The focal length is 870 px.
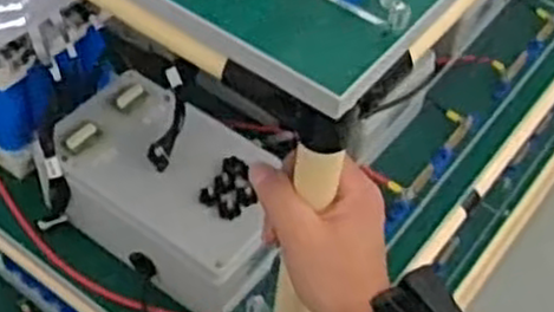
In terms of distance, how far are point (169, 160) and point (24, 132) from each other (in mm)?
176

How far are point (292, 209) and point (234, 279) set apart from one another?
31.2 centimetres

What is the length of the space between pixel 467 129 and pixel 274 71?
65.2cm

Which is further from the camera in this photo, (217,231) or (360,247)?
(217,231)

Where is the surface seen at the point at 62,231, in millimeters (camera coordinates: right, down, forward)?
(-240, 84, 970)

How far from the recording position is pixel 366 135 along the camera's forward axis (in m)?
1.014

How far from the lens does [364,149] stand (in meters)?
1.014

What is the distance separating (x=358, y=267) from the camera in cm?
54.3

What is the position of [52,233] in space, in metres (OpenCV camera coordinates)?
(-0.249, 0.086, 0.966)

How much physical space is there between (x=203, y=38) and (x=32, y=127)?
496mm

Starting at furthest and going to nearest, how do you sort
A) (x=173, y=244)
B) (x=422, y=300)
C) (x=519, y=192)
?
(x=519, y=192)
(x=173, y=244)
(x=422, y=300)

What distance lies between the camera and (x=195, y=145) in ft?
3.020

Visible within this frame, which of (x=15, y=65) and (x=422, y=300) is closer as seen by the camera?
(x=422, y=300)

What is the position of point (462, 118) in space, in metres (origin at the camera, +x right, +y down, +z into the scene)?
(0.235, -0.047, 1.119)

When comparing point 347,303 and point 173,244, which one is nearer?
point 347,303

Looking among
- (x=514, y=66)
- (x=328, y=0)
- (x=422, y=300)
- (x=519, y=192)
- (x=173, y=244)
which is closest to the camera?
(x=328, y=0)

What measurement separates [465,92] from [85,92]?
1.716 feet

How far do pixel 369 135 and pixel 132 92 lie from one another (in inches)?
10.83

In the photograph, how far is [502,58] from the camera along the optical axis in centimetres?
119.5

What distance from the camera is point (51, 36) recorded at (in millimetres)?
867

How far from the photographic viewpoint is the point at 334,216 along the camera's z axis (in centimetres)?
54.1

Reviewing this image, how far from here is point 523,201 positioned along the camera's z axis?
5.772 feet

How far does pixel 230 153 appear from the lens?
91.3 cm
